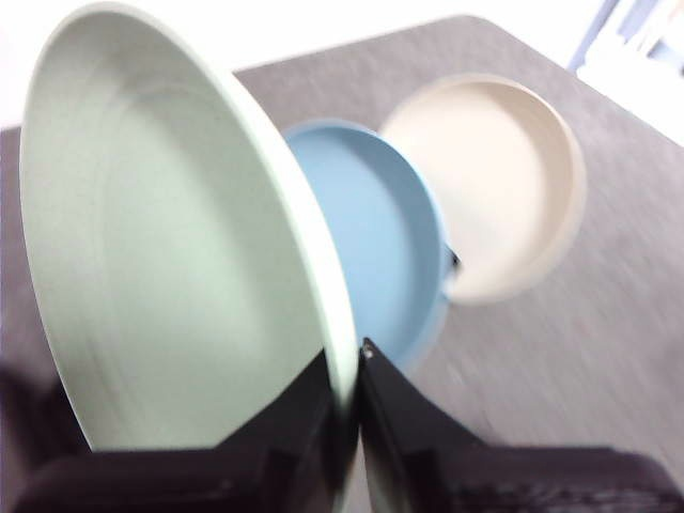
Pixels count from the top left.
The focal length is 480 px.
Query: What's the depth to point [222, 56]?
Result: It's about 67.0 centimetres away.
Query: I'm trying to figure out if point [661, 416] or point [388, 112] is closer to the camera. Which?
Result: Closer: point [661, 416]
Query: Is point [104, 295] nearer the camera than point [619, 212], or is it the reverse?
Result: That would be point [104, 295].
Query: So how far away from us is point [588, 386] in this picture?
Result: About 45.3 centimetres.
Query: So how far away from us is point [492, 309] in this picture?
Result: Point [492, 309] sits about 49.1 centimetres away.
Query: In the actual world, point [588, 386] is how far from point [492, 309]?
Result: They're about 10.9 centimetres apart.
